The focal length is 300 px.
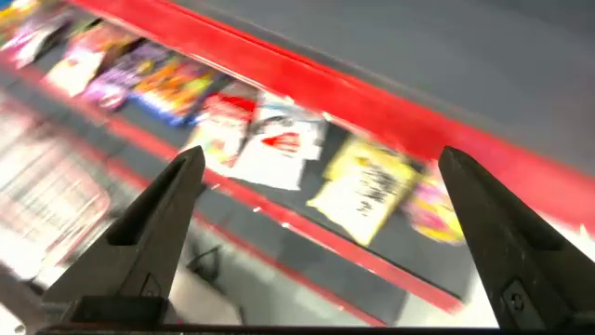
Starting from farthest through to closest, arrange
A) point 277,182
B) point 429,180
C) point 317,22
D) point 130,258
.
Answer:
point 277,182
point 429,180
point 317,22
point 130,258

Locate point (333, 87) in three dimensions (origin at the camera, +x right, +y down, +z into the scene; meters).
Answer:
(0.027, -0.064, 0.240)

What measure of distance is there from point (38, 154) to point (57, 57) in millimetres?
593

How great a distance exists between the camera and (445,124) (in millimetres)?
218

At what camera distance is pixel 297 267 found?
0.964m

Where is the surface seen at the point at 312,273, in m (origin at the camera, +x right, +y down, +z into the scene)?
(0.042, 0.323, 0.957)

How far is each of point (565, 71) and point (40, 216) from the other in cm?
146.8

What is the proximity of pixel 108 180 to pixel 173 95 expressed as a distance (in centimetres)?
65.9

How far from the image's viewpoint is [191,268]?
1036 millimetres

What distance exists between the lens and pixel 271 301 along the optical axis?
3.235 feet

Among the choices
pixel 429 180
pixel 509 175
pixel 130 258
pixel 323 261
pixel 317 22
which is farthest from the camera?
pixel 323 261

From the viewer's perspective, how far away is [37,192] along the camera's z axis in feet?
3.754

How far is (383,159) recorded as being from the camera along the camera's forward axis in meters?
0.646

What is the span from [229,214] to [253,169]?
44.1cm

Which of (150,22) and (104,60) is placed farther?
(104,60)

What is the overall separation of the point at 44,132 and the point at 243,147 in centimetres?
104.6

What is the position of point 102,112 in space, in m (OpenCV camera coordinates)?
(-0.469, -0.137, 0.724)

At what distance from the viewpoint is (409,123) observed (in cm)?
22.8

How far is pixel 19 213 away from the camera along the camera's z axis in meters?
1.120

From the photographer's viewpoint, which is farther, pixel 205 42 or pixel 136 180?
pixel 136 180

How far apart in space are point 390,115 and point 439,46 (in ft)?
0.254

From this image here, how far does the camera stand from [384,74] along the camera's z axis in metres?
0.232

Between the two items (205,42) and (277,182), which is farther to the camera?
(277,182)
